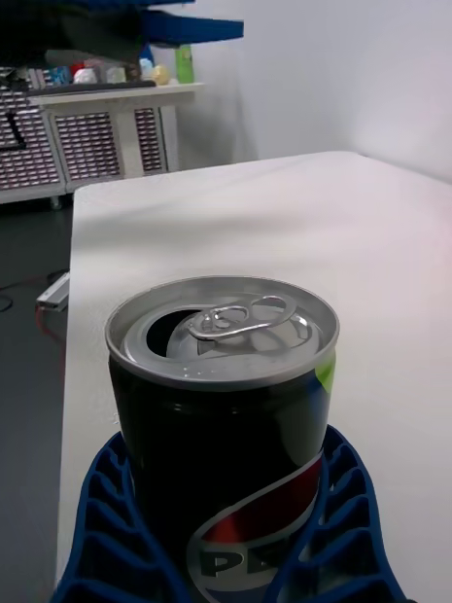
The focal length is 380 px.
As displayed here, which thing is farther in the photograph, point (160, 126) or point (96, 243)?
point (160, 126)

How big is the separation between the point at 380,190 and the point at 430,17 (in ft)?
0.926

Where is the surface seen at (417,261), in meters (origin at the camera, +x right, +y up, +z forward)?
(0.205, 0.043, 0.409)

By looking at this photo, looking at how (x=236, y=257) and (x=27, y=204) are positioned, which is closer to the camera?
(x=236, y=257)

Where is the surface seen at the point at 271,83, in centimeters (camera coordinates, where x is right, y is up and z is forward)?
(14.1, 67.6, 117.5)

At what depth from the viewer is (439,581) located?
164mm

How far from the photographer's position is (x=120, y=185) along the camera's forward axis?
0.727 m

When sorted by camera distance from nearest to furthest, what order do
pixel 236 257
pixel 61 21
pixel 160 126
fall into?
1. pixel 61 21
2. pixel 236 257
3. pixel 160 126

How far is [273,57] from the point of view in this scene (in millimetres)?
1124

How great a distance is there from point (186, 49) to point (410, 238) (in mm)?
1345

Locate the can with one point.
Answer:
(223, 415)

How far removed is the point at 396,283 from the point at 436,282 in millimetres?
39

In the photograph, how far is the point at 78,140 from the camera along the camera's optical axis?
9.895ft

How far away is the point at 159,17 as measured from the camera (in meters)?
0.349

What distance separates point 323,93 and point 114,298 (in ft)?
2.707

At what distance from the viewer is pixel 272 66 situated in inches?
45.02

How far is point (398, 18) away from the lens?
0.665 metres

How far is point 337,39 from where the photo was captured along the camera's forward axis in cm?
83.1
